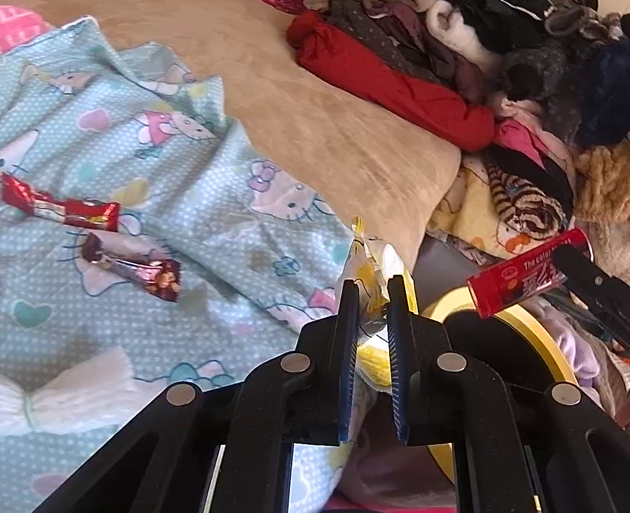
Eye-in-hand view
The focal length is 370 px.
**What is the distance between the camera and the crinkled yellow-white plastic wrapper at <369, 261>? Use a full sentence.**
The crinkled yellow-white plastic wrapper at <369, 261> has a depth from the camera of 0.124 meters.

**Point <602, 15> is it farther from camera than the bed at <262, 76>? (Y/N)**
Y

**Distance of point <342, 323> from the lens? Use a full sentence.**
In this image, the depth of point <342, 323> is roughly 0.100 meters.

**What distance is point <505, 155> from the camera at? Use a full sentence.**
The camera is separated from point <505, 155> by 0.790 meters.

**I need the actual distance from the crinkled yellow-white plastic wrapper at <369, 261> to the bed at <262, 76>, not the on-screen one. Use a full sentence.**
The Euclidean distance from the crinkled yellow-white plastic wrapper at <369, 261> to the bed at <262, 76> measures 0.560 meters.

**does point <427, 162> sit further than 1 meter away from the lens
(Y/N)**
N

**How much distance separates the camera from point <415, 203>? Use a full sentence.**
The camera is separated from point <415, 203> by 0.538 meters.

